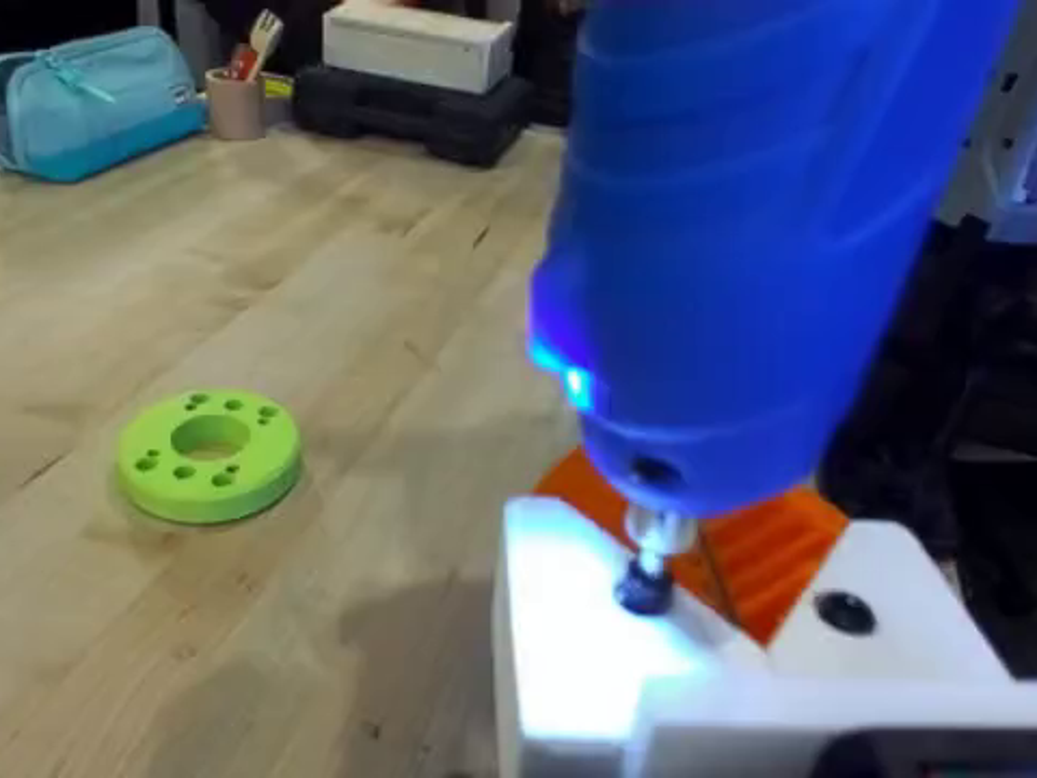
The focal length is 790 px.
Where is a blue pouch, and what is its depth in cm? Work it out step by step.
Pixel: (81, 104)
Edges: (77, 42), (103, 169)
Size in pixels = √((103 - 77)² + (169 - 42)²) = 130 px
Real size ≈ 11.4 cm
Depth = focal length · real size / size in pixels = 790 · 11.4 / 130 = 69.3 cm
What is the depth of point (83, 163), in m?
0.691
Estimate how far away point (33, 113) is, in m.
0.650
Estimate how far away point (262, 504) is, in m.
0.386
